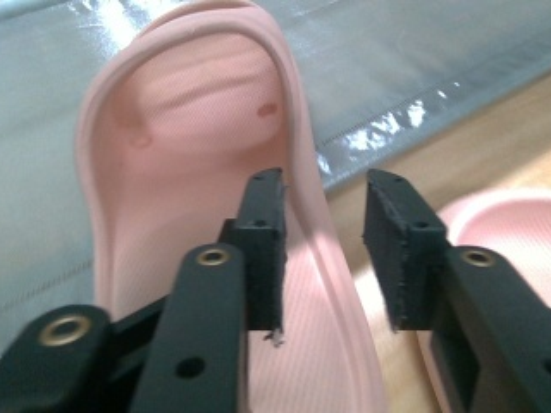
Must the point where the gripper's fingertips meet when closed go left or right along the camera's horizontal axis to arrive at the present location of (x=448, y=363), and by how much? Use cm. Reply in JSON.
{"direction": "right", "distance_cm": 2.2}

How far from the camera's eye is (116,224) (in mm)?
173

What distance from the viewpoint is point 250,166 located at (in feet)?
0.64

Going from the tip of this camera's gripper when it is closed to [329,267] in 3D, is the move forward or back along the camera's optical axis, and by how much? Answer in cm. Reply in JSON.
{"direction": "forward", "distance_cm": 2.0}

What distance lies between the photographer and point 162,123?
19.8 centimetres

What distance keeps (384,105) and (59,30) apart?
0.23 metres

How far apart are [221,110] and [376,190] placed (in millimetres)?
125

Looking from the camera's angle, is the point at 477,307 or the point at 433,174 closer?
the point at 477,307

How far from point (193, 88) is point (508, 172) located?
0.18 m

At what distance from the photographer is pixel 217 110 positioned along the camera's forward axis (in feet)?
0.66

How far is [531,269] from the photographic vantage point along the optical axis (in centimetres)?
14.6

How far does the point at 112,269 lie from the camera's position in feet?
0.54

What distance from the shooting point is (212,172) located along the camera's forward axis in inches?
7.51

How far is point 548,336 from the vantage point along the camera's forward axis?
5.2 centimetres

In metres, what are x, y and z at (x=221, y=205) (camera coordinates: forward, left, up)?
(0.180, 0.025, 0.000)

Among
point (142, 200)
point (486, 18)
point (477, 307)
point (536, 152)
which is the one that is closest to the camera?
point (477, 307)

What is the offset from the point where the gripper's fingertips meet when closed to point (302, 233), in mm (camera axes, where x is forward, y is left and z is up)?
(30, 2, -14)

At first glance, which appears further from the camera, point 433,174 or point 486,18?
point 486,18

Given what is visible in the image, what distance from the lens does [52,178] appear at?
8.16 inches

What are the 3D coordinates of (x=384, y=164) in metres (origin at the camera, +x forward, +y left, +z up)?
(0.202, -0.060, 0.023)

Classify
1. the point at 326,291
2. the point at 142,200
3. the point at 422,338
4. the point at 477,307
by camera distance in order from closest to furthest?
the point at 477,307 → the point at 326,291 → the point at 422,338 → the point at 142,200

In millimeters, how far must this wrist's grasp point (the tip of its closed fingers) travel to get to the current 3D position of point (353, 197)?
90

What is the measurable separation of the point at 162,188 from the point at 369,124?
11.9 cm

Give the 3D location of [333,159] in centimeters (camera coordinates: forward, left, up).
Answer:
(20.2, -3.2, 2.6)

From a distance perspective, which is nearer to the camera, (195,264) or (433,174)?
(195,264)

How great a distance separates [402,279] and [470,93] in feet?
0.62

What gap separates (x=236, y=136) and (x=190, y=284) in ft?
0.46
